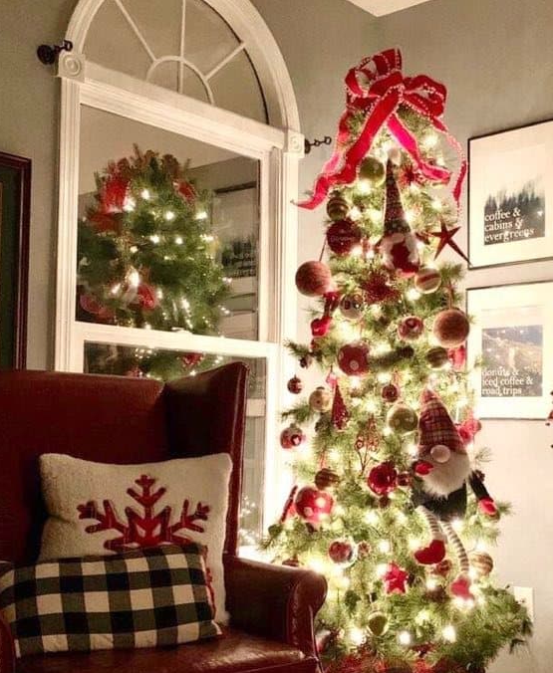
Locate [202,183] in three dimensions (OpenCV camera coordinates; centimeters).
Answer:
(-29, -60, 381)

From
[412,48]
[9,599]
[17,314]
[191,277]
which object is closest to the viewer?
[9,599]

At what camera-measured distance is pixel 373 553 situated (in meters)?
3.13

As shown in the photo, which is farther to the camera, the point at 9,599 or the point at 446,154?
the point at 446,154

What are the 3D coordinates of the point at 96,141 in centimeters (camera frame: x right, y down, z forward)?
(-65, -70, 345)

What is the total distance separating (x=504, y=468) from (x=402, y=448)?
0.86m

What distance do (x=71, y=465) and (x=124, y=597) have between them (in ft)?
1.28

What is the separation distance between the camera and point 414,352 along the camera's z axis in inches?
126

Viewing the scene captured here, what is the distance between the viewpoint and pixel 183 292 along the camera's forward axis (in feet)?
12.1

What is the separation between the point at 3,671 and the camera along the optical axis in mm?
1858

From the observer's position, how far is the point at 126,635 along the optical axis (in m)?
2.14

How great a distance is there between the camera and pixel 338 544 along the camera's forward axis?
305 cm

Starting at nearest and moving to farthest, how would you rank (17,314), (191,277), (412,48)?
(17,314)
(191,277)
(412,48)

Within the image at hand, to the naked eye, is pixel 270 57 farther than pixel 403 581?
Yes

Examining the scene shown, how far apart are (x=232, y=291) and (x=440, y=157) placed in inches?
38.8

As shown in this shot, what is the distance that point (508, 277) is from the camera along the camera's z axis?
3.90 metres

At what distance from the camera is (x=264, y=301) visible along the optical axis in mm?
4032

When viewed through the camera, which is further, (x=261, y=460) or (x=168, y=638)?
(x=261, y=460)

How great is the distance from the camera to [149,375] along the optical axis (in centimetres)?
352

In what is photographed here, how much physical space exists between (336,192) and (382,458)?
3.08ft

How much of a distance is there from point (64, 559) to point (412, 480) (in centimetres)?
126

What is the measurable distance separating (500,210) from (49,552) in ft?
7.98

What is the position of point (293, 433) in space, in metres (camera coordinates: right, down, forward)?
(0.06, 0.33, 3.25)
